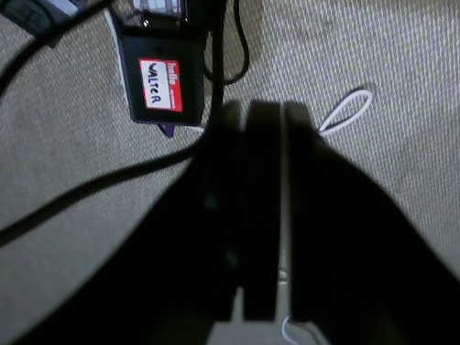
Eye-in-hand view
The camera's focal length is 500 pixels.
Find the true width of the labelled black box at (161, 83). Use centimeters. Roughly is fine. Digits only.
10
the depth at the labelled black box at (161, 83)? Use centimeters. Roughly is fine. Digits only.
64
